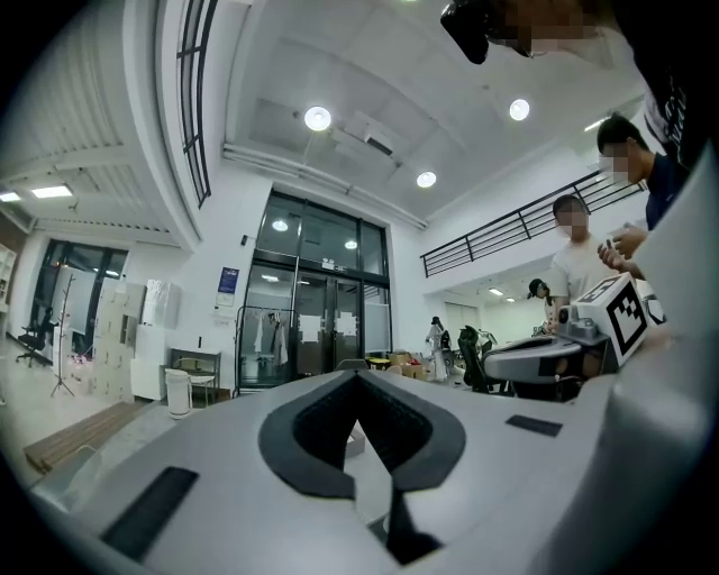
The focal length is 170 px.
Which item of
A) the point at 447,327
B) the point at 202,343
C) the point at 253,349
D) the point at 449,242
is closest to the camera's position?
the point at 202,343

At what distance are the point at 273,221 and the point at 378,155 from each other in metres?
2.86

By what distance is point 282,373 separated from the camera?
9.205ft

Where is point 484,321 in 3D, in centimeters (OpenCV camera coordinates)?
(564.2, 146.6, 622.9)

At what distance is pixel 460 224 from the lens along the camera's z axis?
4.27 meters

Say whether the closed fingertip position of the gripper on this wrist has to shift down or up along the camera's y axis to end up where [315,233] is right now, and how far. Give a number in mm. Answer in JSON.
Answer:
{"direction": "up", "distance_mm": 1397}

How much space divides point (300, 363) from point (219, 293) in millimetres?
1907

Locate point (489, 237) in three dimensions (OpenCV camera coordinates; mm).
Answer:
(3337, -1256, 3466)

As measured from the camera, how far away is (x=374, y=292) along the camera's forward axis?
442.4cm

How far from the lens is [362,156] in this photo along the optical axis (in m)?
3.41

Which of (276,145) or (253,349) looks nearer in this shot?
(253,349)

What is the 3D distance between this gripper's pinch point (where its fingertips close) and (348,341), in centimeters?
368.9

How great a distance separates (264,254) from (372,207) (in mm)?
3259

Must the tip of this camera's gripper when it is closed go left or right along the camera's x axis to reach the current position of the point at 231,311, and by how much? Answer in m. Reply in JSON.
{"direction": "left", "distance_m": 1.996}

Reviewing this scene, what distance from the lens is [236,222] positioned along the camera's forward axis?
274.2 centimetres

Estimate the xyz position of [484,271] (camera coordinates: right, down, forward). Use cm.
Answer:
(311.6, -40.4, 347.1)

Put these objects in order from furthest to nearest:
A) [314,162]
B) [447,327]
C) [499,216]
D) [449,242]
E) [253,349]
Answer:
[447,327], [449,242], [314,162], [499,216], [253,349]

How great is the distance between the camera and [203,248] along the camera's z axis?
2.33 meters

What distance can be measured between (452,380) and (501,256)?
119.02 inches

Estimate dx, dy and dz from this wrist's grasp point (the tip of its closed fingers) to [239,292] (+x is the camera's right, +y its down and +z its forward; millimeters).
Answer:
(-1928, 22, 2421)

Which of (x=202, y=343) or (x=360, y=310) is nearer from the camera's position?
(x=202, y=343)

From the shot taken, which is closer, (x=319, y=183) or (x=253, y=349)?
(x=253, y=349)

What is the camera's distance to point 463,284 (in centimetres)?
403.5

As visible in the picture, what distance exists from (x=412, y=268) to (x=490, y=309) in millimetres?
4540

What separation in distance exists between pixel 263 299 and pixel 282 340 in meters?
1.02

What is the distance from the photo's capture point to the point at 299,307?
130.09 inches

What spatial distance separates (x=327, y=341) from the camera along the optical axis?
339.9cm
